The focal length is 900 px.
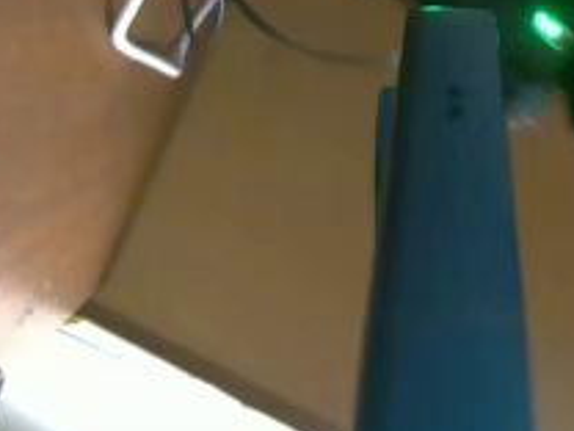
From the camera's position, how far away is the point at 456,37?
0.128 m

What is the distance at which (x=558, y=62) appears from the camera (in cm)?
27.7

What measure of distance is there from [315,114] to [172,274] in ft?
0.738

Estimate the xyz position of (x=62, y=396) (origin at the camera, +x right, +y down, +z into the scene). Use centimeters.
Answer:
(-57.8, 48.1, 248.0)

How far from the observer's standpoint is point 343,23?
87.9 cm

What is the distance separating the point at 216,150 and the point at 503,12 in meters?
0.666

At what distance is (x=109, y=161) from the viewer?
2.453ft

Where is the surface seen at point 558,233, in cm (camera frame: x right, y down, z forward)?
(27.3, 1.7, 87.1)

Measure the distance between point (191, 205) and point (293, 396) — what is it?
0.226 metres

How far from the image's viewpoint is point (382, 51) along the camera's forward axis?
87.8cm

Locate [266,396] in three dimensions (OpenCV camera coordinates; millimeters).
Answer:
(-19, 194, 967)

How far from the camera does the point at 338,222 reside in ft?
3.009

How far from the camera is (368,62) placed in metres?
0.882

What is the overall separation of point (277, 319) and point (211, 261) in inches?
3.54

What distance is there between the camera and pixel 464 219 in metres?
0.097

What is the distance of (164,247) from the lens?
3.138ft

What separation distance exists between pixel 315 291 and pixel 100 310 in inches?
8.86
